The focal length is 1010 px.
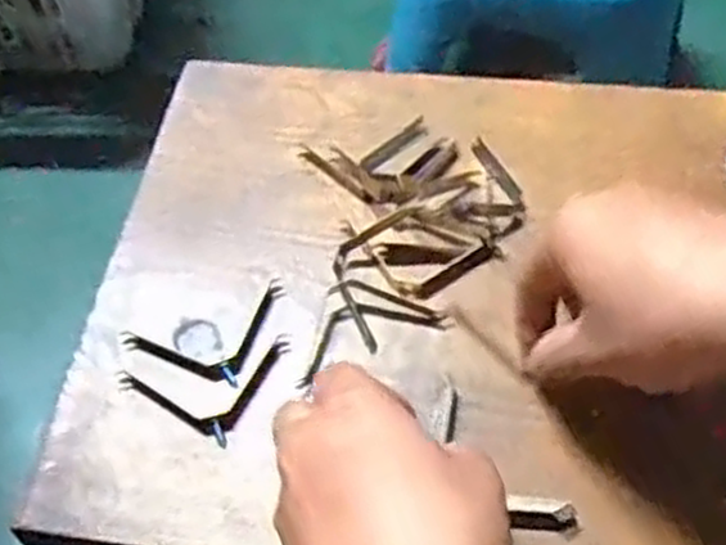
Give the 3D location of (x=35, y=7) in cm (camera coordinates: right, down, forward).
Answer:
(-35.1, -28.4, 106.2)

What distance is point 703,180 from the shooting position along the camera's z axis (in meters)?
0.507

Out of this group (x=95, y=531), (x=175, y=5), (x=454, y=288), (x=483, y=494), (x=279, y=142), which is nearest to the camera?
(x=483, y=494)

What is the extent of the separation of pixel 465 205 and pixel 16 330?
2.027 feet

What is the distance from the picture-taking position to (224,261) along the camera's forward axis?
49.2cm

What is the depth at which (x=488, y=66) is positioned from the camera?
1054 mm

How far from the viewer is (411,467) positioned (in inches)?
13.19

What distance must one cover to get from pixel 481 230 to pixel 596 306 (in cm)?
12.7

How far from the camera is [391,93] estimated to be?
1.849 feet

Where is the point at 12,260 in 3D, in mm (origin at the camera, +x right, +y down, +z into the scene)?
(-349, -12, 987)

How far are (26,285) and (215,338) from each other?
59.6 cm

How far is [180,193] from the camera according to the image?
1.695 feet

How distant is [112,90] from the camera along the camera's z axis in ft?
3.837

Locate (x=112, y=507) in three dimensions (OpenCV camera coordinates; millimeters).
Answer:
(-105, 98, 417)

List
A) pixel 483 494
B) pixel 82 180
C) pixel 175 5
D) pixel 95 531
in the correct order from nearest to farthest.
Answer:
1. pixel 483 494
2. pixel 95 531
3. pixel 82 180
4. pixel 175 5

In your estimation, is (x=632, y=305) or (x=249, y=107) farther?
(x=249, y=107)

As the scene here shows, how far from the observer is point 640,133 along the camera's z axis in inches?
20.75

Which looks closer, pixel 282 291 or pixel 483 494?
pixel 483 494

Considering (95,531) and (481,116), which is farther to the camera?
(481,116)

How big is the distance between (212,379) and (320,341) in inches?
2.06

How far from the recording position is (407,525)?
0.320 meters

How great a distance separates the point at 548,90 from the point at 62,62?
2.335 feet

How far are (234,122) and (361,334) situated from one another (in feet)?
0.506
